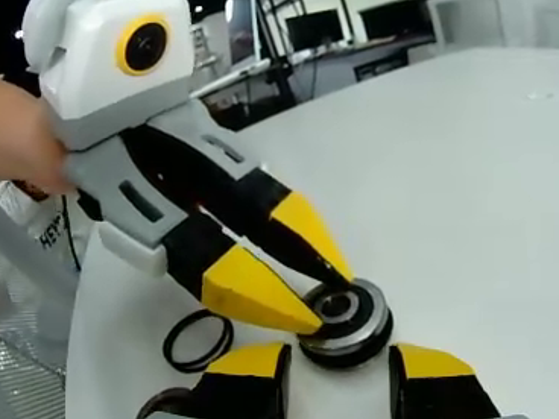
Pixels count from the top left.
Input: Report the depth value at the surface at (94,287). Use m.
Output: 0.263
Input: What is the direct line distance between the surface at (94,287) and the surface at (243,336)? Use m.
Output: 0.187
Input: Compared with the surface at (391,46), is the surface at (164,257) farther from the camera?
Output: no
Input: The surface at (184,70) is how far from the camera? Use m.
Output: 0.142
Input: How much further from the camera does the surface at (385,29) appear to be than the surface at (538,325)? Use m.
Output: 2.667
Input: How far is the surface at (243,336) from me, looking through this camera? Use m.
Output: 0.162
